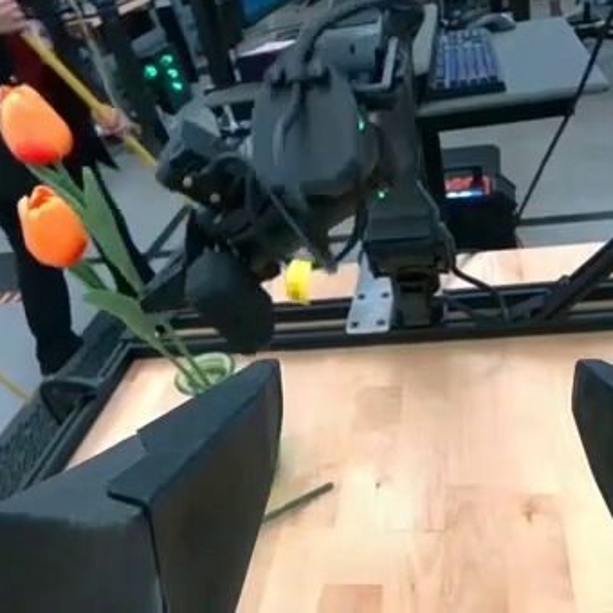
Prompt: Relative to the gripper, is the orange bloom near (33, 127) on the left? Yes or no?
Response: yes

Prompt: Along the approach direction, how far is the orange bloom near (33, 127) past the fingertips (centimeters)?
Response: about 25.4 centimeters

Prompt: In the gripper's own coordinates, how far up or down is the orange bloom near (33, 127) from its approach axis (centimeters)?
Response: up by 3.2 centimeters

